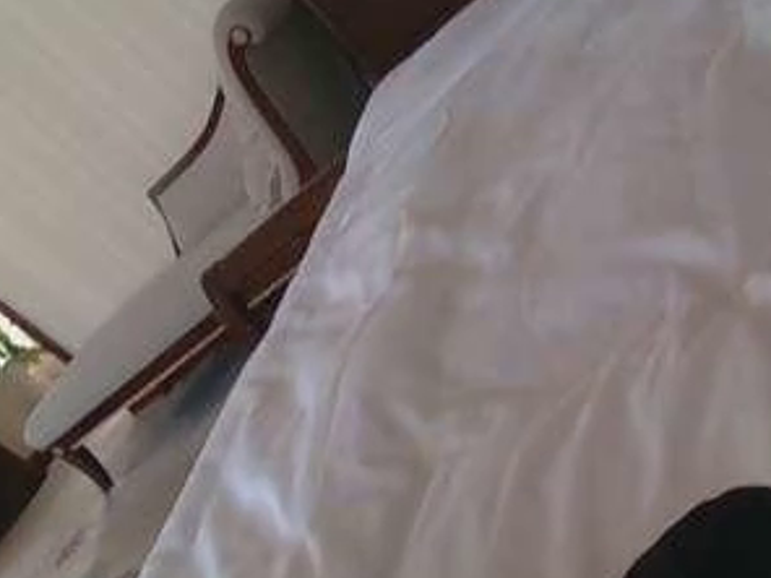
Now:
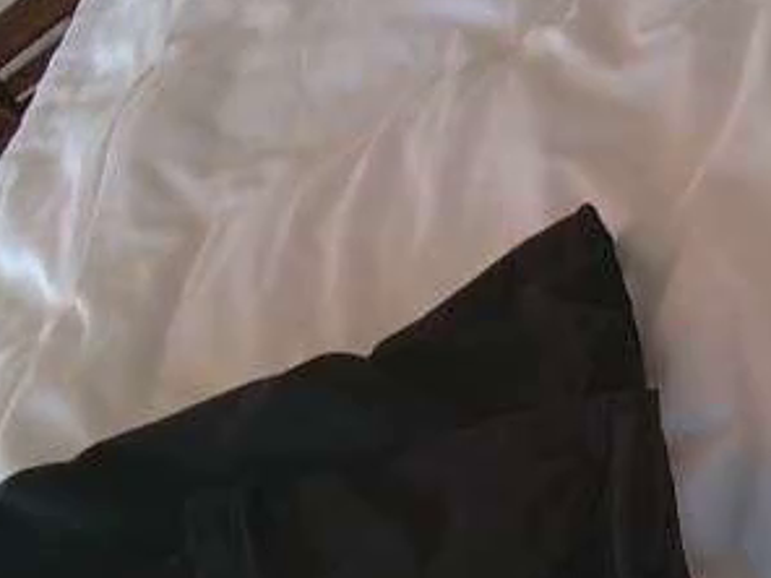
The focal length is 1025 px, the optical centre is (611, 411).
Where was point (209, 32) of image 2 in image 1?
[433, 269]
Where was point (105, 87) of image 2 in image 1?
[336, 316]
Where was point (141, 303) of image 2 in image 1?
[370, 548]
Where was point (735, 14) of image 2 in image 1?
out of view
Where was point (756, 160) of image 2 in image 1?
out of view
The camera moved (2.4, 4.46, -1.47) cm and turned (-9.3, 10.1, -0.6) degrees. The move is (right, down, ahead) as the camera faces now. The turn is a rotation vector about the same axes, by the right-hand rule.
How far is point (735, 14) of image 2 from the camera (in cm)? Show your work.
Match in image 1: out of view, so can't triangulate
Estimated depth ≈ 43.5 cm
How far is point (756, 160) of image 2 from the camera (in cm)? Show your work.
Match in image 1: out of view, so can't triangulate
Estimated depth ≈ 37.4 cm
